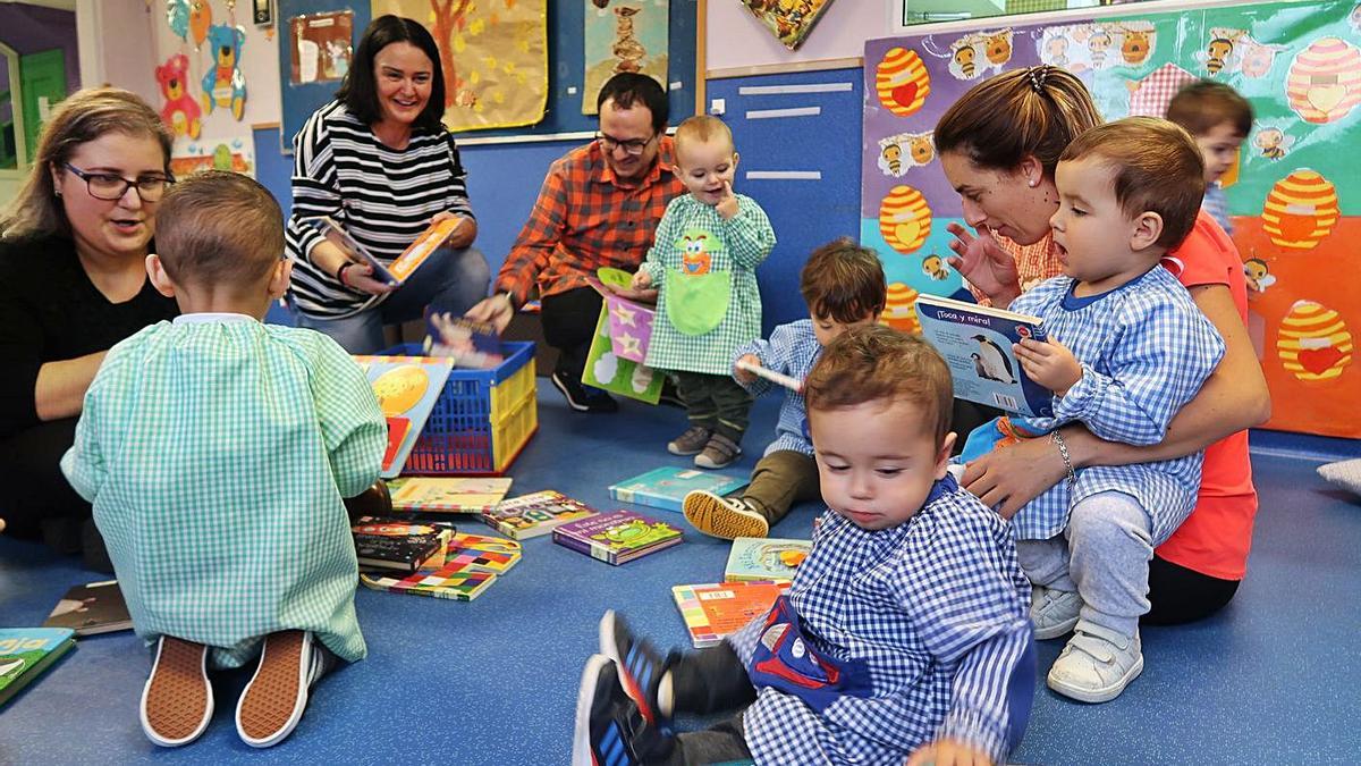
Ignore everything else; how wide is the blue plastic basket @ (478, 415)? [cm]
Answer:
The physical width of the blue plastic basket @ (478, 415) comes out to 30.6 cm.
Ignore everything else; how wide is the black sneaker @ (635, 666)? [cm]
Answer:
The physical width of the black sneaker @ (635, 666) comes out to 4.8 cm.
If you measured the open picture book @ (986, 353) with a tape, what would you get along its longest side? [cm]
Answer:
Physically, the open picture book @ (986, 353) is about 21.3 cm in length.
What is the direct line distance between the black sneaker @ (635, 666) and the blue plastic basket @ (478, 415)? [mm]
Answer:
From the black sneaker @ (635, 666) to the blue plastic basket @ (478, 415) it is 1025 mm.
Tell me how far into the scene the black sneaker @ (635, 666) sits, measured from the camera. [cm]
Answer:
From the viewpoint of this photo, the black sneaker @ (635, 666) is 133.7 cm away.
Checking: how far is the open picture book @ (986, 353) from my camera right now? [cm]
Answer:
Along the camera's viewing axis, the open picture book @ (986, 353) is 153.3 cm out.
